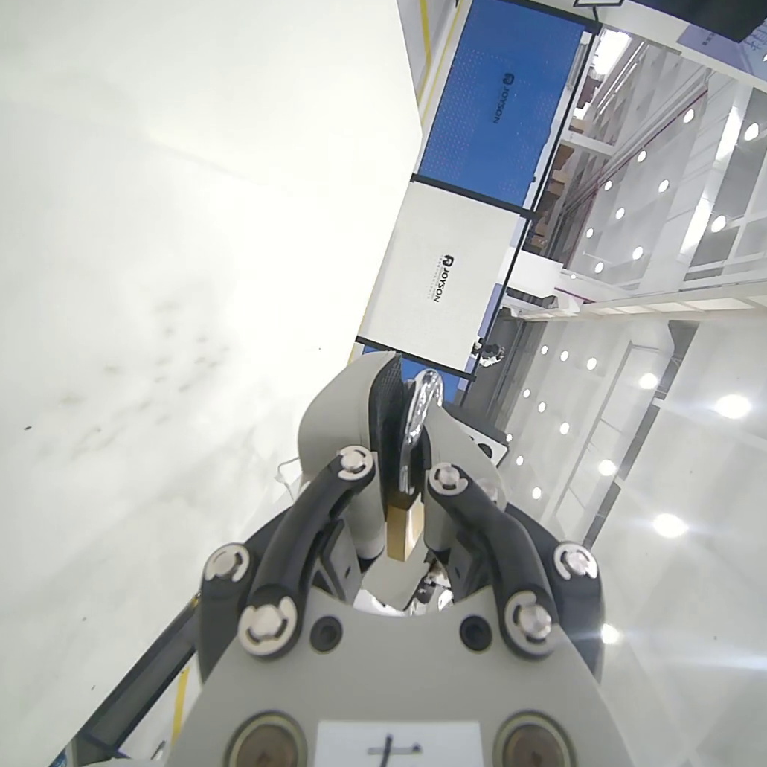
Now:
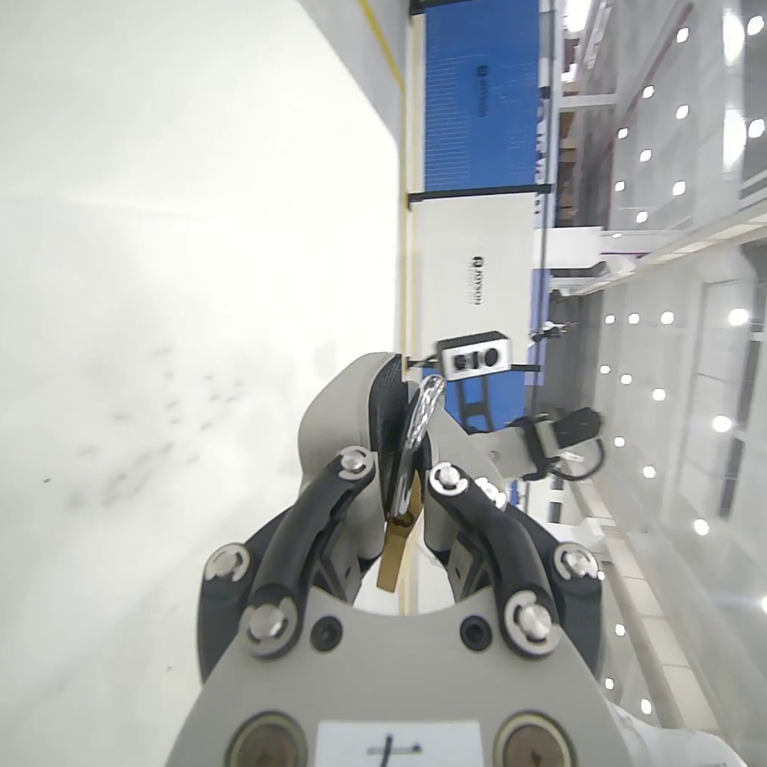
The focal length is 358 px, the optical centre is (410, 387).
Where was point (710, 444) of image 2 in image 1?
[592, 482]
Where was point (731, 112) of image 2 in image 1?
[704, 202]
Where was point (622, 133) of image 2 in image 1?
[607, 185]
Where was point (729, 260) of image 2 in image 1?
[657, 330]
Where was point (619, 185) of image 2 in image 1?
[589, 232]
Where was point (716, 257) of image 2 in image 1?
[647, 324]
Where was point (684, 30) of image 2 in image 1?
[691, 112]
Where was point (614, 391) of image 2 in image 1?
[528, 415]
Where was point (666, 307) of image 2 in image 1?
[593, 354]
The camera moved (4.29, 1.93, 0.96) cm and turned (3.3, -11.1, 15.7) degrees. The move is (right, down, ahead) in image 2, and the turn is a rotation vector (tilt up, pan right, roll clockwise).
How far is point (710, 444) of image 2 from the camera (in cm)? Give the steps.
Same point in image 1: (592, 482)
Lens distortion: too large to triangulate
Estimated depth: about 416.0 cm
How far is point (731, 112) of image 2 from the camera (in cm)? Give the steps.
Same point in image 1: (704, 202)
Lens distortion: too large to triangulate
Estimated depth: about 333.7 cm
